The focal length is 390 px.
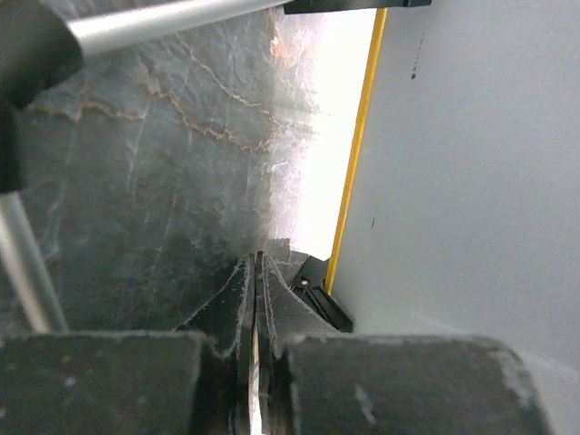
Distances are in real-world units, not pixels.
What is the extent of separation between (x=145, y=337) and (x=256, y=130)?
0.103 m

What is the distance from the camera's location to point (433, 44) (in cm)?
12.9

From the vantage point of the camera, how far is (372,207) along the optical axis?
173mm

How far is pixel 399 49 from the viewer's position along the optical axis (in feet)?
0.456

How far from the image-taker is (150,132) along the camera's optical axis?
3.18 inches

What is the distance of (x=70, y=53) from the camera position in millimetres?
49

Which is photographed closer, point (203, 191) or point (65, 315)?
point (65, 315)

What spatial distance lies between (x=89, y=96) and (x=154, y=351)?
0.050 meters

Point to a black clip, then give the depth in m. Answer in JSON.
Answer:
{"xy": [320, 294], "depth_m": 0.218}

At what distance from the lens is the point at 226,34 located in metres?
0.097

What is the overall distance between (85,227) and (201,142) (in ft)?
0.129

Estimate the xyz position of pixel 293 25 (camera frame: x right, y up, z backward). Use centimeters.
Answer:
(0.1, 6.5, -13.4)

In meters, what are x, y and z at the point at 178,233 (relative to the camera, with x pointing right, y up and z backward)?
(-0.030, -0.004, -0.102)

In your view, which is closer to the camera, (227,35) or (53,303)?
(53,303)

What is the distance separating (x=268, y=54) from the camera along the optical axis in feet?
0.402

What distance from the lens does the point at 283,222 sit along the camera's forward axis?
18.4 cm

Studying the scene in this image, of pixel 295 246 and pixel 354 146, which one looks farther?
pixel 295 246

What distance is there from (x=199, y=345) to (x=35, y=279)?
3.9 cm
